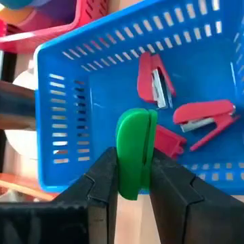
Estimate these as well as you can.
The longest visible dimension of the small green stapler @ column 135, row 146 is four centimetres.
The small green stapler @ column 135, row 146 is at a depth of nine centimetres.
